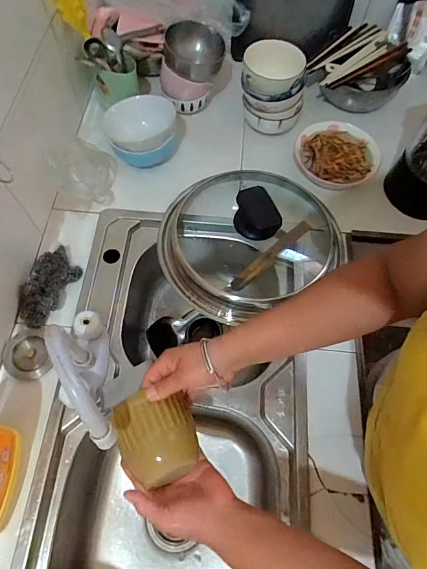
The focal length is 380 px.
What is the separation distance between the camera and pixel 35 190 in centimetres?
70.8

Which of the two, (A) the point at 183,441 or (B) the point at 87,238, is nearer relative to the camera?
(A) the point at 183,441

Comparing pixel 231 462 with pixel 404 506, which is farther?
pixel 231 462

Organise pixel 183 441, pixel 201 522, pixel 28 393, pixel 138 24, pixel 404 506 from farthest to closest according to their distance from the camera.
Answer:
1. pixel 138 24
2. pixel 28 393
3. pixel 183 441
4. pixel 201 522
5. pixel 404 506

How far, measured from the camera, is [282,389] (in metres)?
0.608

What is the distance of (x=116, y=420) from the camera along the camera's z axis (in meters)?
0.435

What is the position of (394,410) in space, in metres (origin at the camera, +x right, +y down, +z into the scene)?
(0.172, 0.120, 0.356)

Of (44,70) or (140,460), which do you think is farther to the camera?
(44,70)

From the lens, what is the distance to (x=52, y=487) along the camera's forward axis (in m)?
0.555

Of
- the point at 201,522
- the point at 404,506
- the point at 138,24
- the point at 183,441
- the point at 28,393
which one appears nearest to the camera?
the point at 404,506

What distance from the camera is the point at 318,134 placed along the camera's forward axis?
2.600ft

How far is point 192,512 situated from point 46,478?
0.268 meters

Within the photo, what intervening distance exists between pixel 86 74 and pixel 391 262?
732 mm

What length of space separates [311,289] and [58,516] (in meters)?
0.498

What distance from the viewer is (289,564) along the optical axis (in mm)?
348

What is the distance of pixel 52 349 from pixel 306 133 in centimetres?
65.1

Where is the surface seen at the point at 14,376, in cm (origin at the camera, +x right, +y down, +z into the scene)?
(-31.9, 14.7, 60.8)

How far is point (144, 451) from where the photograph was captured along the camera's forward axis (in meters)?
0.430

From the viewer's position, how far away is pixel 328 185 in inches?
30.18

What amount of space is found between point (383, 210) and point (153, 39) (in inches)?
24.70

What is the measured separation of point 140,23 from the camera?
33.79 inches

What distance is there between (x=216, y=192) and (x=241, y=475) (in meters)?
0.556

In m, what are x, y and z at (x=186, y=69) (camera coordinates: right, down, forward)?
(-0.054, -0.435, 0.766)
